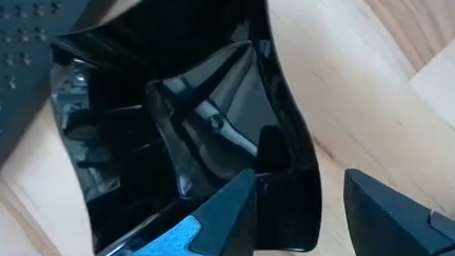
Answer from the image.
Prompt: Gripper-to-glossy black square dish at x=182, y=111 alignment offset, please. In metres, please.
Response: 0.050 metres left; 0.011 metres up

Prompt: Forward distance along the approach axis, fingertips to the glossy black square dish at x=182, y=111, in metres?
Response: 0.044 metres

